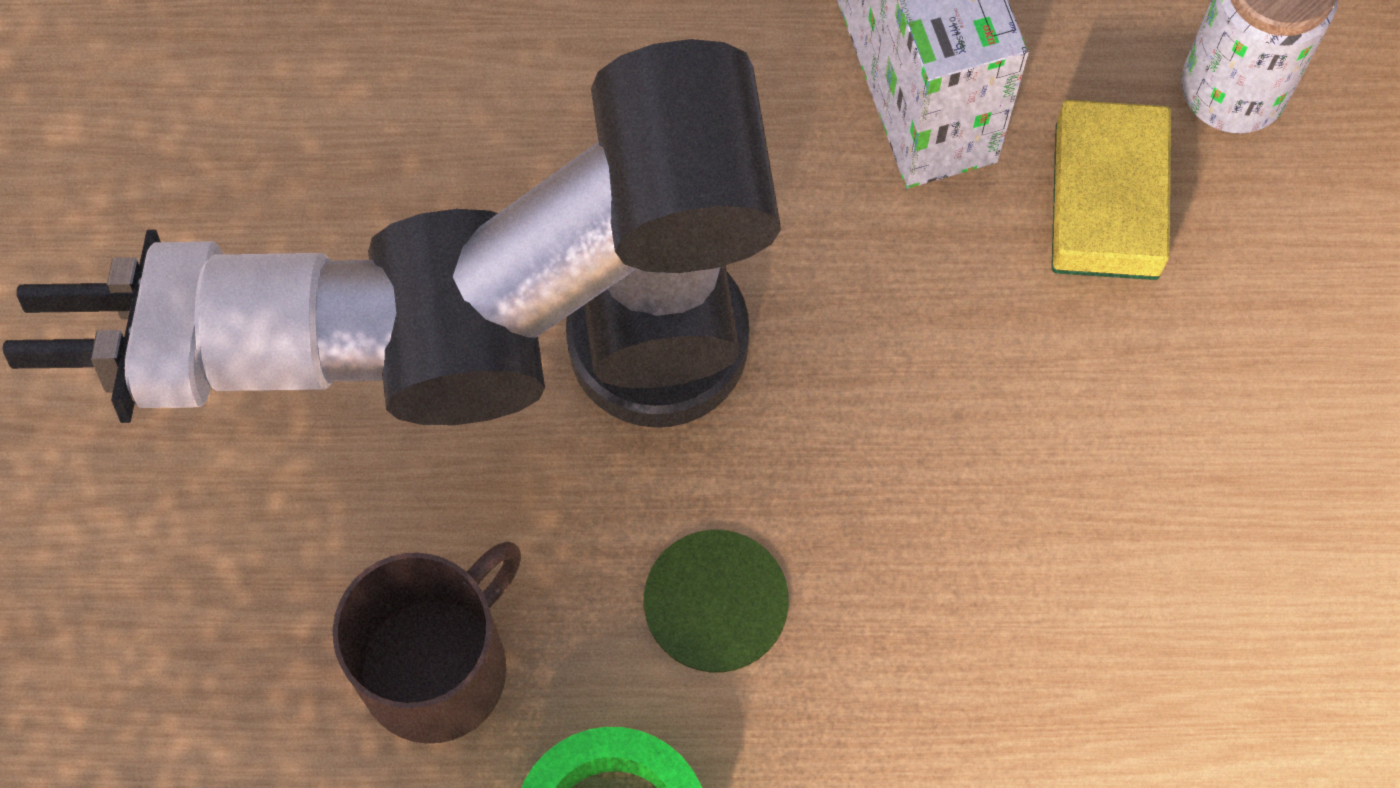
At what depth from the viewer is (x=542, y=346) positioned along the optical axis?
1520mm

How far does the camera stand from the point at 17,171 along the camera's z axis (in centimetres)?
155.8

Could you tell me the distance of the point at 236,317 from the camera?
1.293 m

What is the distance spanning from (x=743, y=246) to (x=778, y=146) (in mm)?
316

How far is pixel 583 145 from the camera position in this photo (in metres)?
1.564

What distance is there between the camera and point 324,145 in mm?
1564

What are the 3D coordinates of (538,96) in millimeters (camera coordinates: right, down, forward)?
(-105, -193, 1575)

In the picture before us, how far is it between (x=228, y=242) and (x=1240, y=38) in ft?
2.105

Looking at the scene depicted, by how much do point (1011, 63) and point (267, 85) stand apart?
1.611ft

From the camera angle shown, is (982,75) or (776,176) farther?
(776,176)

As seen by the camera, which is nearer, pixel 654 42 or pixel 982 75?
pixel 982 75

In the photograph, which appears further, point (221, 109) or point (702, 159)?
point (221, 109)

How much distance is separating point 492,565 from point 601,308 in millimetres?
160

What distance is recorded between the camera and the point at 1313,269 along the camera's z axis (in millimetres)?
1536

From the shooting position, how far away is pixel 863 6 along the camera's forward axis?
151.9 cm

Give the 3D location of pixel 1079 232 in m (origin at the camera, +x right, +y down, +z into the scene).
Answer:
(0.236, -0.100, 1.505)

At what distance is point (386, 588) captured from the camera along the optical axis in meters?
1.408
